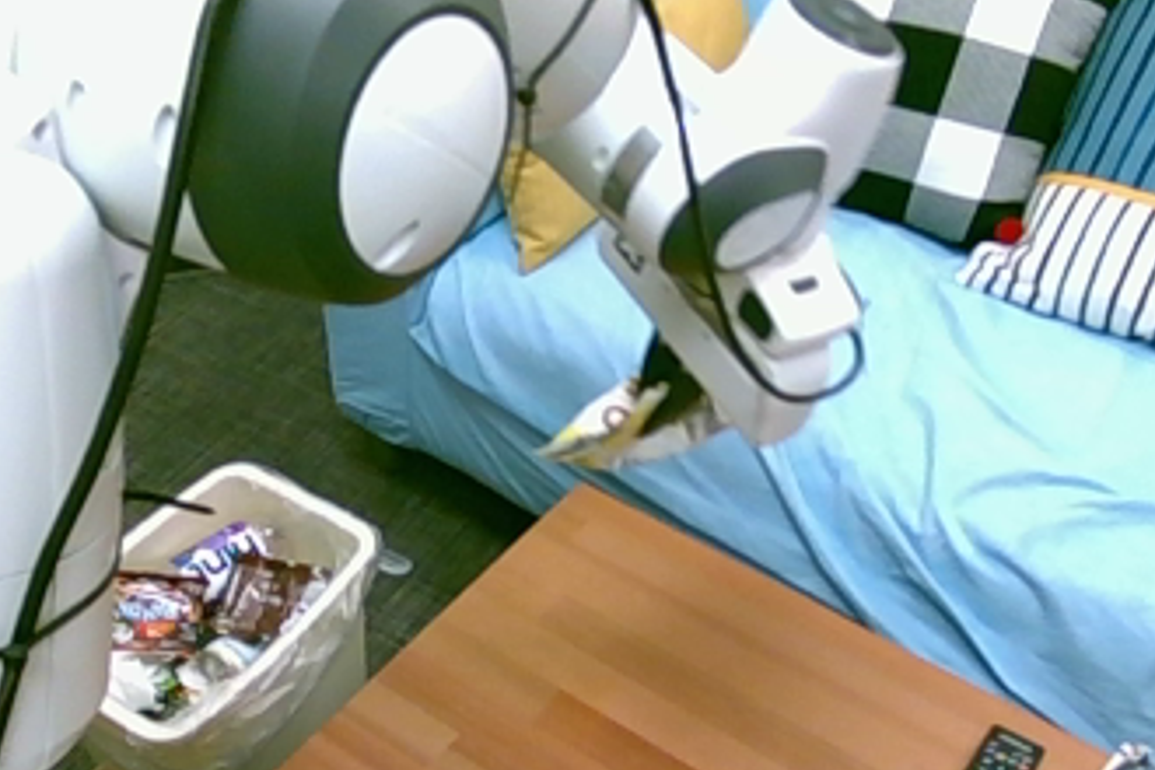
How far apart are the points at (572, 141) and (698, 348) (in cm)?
20.6
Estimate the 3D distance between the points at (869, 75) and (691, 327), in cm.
21.4
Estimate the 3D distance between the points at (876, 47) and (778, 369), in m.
0.190
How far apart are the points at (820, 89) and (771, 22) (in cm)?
4.4
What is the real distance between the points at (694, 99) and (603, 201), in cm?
6.9
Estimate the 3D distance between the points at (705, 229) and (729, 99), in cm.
6.7
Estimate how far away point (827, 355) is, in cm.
83.0
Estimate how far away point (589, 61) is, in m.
0.501
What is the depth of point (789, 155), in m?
0.700
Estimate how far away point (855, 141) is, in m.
0.744
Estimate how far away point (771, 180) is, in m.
0.693
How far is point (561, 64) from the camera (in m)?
0.491
